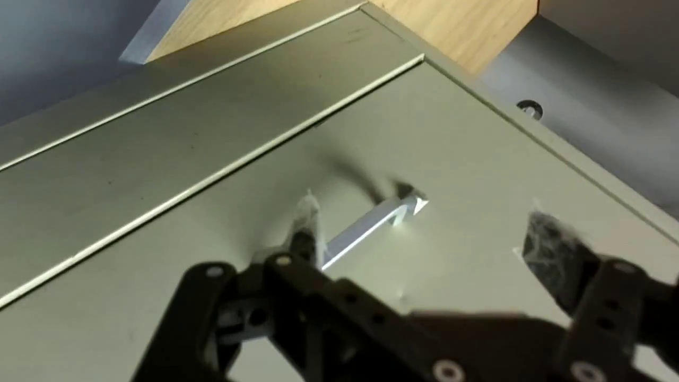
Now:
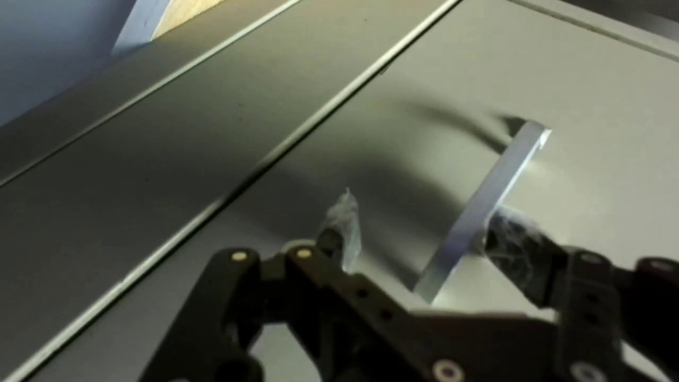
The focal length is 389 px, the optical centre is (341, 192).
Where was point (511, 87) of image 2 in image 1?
[415, 156]
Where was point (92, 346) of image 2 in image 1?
[43, 300]
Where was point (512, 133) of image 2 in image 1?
[400, 197]
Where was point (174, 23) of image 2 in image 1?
[167, 50]
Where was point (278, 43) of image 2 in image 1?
[243, 84]
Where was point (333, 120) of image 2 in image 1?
[264, 160]
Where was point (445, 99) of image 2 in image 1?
[359, 157]
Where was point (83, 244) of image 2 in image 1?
[53, 225]
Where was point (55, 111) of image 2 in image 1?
[56, 114]
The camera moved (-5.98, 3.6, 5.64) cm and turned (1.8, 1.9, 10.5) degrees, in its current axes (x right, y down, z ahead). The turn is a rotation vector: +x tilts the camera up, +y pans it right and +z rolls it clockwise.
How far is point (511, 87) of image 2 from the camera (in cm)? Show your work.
Match in image 1: (415, 156)
Lens distortion: small
With the camera's turn undone = (415, 156) rotated by (-1.8, -1.9, -10.5) degrees = (395, 157)
Disparity in x = 395 - 511 = -116 px
Pixels from centre = 395 - 341 = 54 px
Depth = (focal length × move right - pixels from centre × move ahead) / disparity = (389 × (-5.98) - 54 × 5.64) / (-116) = (-2326.22 - 304.56) / (-116) = -2630.78 / (-116) = 22.7 cm
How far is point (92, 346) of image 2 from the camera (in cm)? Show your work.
Match in image 1: (43, 300)
Lens distortion: small
With the camera's turn undone = (43, 300) rotated by (-1.8, -1.9, -10.5) degrees = (45, 372)
Disparity in x = 45 - 92 = -47 px
Pixels from centre = 45 - 341 = -296 px
Depth = (focal length × move right - pixels from centre × move ahead) / disparity = (389 × (-5.98) - (-296) × 5.64) / (-47) = (-2326.22 - (-1669.44)) / (-47) = -656.78 / (-47) = 14.0 cm
